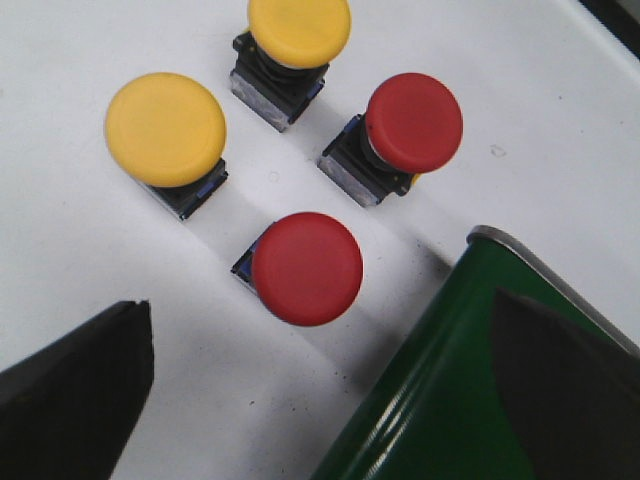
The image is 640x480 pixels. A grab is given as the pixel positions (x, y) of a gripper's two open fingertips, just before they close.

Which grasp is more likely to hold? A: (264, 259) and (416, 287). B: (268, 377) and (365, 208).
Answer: B

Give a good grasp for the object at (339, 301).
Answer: [[273, 198], [316, 348]]

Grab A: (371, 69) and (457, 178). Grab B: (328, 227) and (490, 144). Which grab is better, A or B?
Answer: A

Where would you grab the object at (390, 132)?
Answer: [[344, 90], [433, 197]]

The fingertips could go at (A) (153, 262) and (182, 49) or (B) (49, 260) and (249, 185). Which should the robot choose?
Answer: A

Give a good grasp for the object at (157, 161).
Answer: [[87, 165], [249, 140]]

